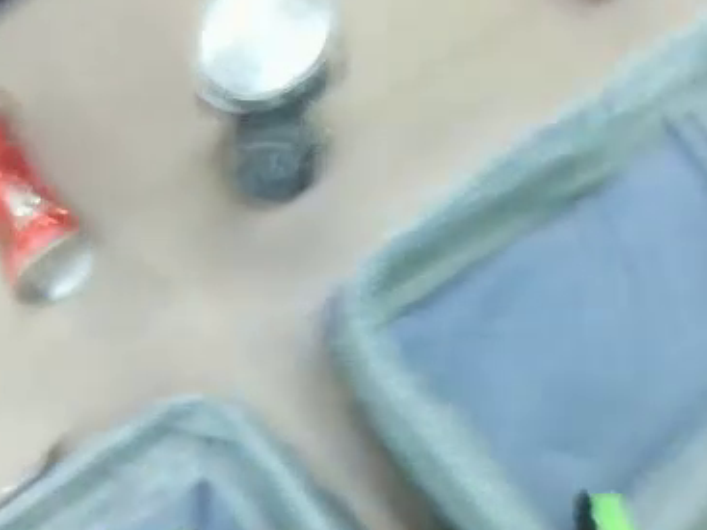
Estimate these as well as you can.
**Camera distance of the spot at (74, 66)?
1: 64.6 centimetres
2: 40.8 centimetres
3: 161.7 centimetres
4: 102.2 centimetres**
2

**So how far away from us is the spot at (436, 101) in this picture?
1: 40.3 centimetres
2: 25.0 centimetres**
1

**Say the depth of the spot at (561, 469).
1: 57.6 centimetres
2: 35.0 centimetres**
2

